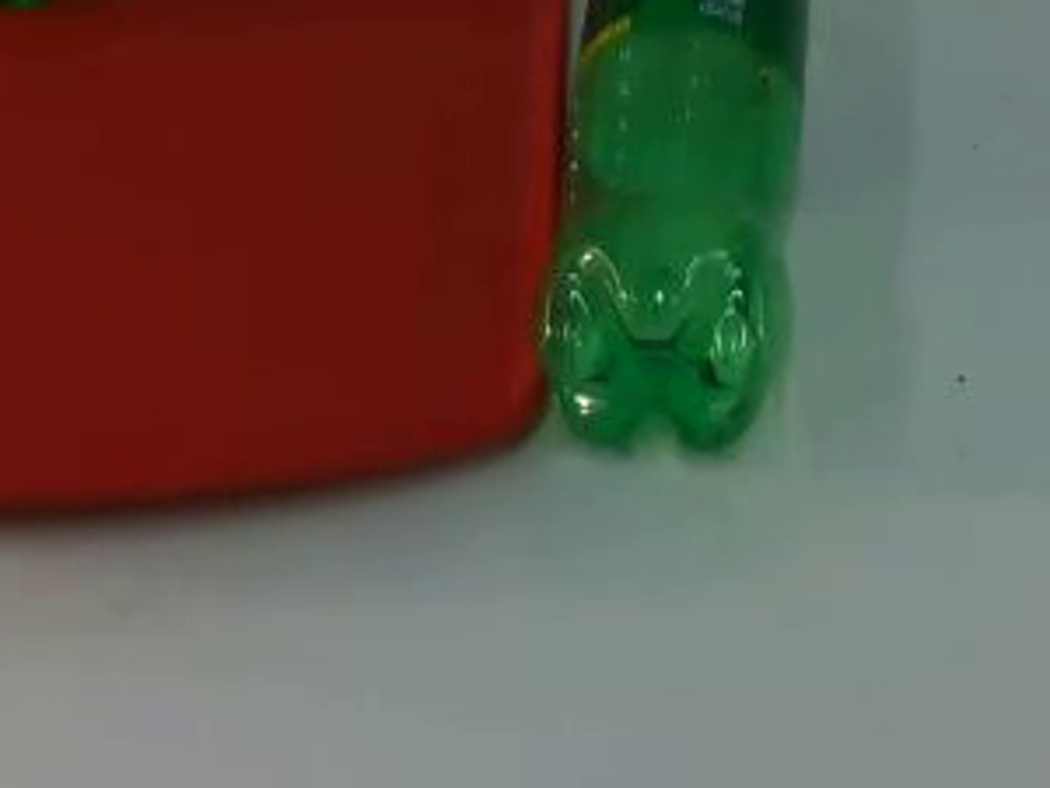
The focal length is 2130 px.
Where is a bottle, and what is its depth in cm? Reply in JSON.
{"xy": [663, 309], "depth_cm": 48.2}
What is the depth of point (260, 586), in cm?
49.7
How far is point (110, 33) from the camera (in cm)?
63.4
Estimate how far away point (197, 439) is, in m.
0.521
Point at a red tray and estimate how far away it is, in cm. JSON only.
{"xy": [197, 229], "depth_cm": 57.6}
